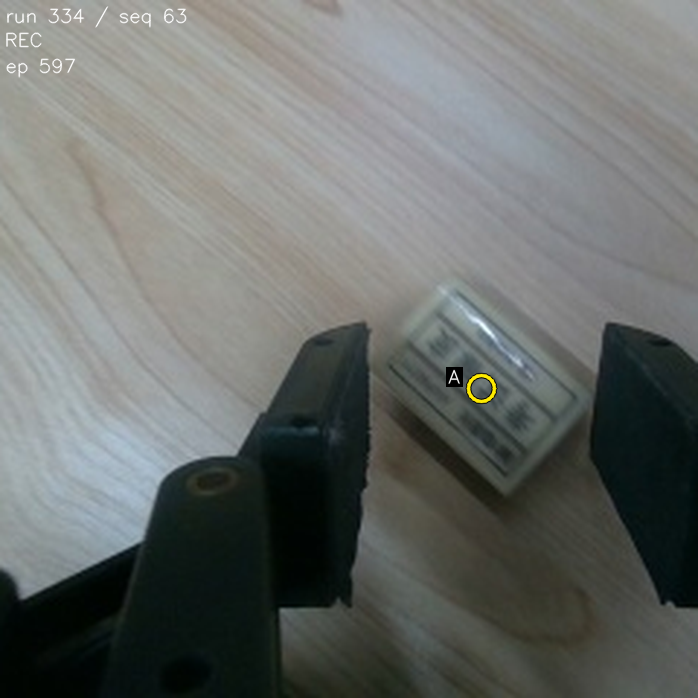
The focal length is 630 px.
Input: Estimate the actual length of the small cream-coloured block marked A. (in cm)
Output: 3.5
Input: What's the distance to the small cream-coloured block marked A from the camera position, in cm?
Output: 10.9
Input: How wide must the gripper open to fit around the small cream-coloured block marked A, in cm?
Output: 2.2
